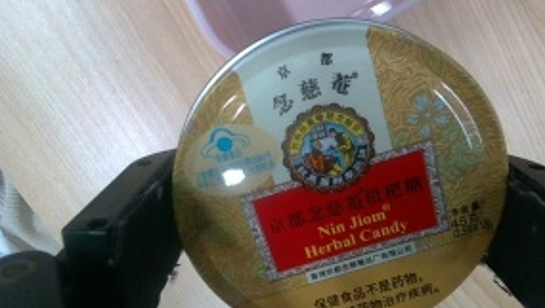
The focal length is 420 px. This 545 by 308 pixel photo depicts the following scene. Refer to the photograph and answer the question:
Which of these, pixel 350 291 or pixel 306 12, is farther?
pixel 306 12

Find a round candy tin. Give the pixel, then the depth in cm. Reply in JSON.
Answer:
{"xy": [341, 176], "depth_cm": 8.0}

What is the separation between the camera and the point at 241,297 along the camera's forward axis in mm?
88

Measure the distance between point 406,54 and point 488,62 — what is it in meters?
0.23

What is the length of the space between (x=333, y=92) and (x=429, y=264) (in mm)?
42

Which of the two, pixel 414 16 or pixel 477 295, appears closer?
pixel 414 16

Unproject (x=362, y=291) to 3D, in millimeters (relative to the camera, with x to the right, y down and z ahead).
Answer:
(19, 29, 86)

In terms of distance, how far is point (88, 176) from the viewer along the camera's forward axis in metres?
0.26

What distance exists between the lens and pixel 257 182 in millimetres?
81

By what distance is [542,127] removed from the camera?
28.1 cm

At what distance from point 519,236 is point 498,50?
0.746 feet

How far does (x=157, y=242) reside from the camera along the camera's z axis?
3.30 inches

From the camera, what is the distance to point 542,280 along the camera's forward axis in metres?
0.08

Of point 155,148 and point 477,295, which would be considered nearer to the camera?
point 155,148

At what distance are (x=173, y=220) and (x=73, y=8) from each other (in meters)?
0.20

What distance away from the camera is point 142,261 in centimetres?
7.7

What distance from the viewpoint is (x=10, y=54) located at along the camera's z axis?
9.68 inches

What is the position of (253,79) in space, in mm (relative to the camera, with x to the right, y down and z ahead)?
(-3, -14, 77)
